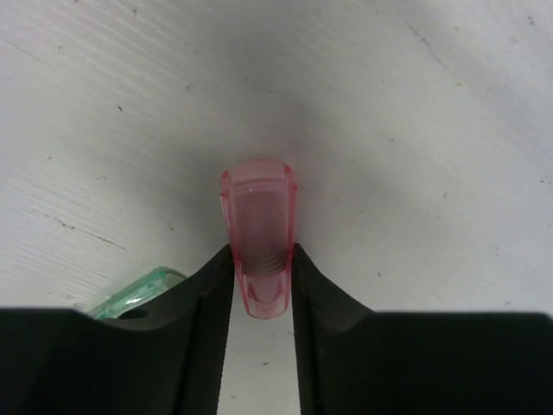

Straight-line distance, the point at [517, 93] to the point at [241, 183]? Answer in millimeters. 93 millimetres
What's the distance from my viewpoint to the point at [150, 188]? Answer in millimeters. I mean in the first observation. 127 millimetres
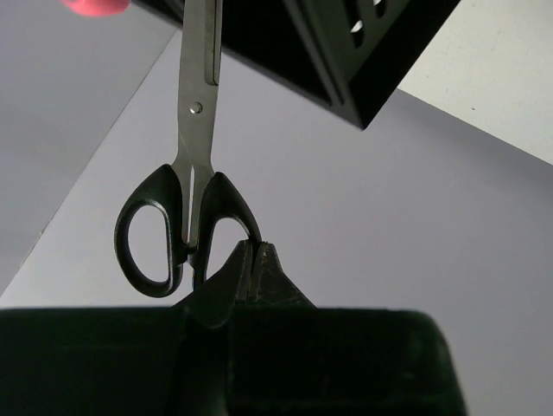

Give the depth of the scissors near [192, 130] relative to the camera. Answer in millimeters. 137 millimetres
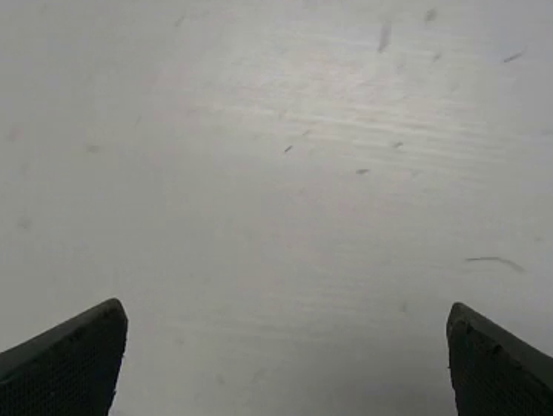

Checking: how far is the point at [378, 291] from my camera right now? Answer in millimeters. 298 millimetres
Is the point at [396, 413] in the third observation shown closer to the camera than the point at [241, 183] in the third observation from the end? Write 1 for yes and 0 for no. 0
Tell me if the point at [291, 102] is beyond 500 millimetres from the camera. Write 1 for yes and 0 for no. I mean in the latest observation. 0
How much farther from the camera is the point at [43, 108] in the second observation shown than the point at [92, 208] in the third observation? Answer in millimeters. 171 millimetres
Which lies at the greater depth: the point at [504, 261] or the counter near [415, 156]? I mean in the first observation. The point at [504, 261]
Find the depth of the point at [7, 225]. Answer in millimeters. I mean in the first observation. 139 millimetres
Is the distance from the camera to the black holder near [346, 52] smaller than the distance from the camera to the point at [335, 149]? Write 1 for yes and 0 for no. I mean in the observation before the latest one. 1
